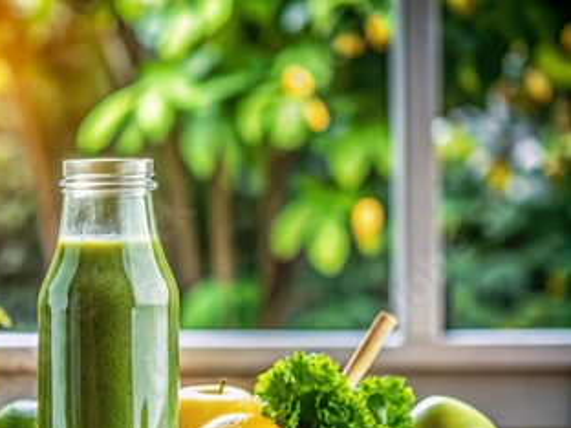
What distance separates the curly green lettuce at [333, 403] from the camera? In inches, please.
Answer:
43.4 inches.
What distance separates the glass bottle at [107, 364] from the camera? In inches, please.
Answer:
39.2 inches.
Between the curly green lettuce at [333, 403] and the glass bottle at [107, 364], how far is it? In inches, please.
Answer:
6.6 inches.
